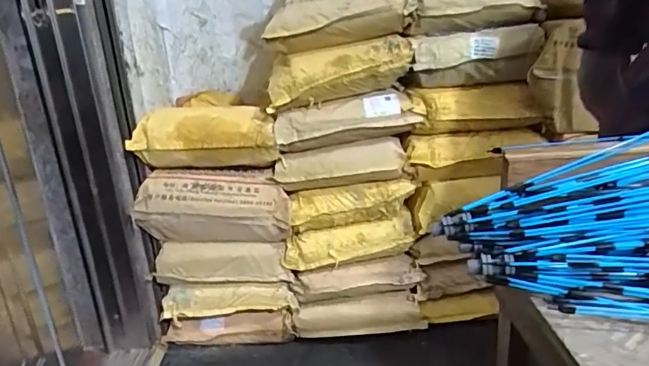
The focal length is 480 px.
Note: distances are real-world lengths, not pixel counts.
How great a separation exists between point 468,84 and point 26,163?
122.0cm

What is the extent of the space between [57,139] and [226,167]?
18.61 inches

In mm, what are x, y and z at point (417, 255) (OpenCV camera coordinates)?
(289, 225, 1479)

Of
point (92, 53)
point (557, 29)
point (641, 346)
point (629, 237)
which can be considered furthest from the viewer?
point (557, 29)

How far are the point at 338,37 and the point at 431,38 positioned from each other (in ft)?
0.925

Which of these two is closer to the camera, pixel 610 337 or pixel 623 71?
pixel 610 337

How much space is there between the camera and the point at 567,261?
38.7cm

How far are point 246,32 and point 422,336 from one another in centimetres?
124.0

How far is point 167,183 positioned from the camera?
1.399 m

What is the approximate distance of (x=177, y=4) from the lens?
5.450 ft

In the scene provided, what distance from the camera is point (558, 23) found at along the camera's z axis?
140.1 cm

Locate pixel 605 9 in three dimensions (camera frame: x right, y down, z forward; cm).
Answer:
(50.8, -31.2, 86.2)

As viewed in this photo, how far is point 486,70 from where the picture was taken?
4.641ft

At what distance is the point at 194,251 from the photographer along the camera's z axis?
1.456m

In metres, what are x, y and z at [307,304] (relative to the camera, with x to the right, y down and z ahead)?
(-0.053, 0.384, 1.514)

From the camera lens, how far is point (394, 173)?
144.3 cm

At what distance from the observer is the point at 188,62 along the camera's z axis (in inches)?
68.33

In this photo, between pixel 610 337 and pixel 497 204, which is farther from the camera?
pixel 497 204

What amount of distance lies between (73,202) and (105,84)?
37.5 cm

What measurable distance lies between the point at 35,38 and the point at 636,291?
55.12 inches

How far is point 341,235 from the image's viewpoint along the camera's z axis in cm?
147.2

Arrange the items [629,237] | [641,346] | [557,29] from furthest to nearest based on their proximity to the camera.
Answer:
[557,29], [629,237], [641,346]

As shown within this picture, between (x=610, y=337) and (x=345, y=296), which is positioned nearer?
(x=610, y=337)
